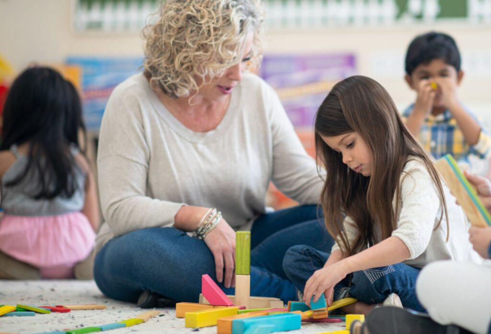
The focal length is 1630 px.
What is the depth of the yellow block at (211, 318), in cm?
317.5
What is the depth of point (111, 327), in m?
3.167
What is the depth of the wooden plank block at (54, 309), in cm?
336.6
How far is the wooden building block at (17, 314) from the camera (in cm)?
331.6
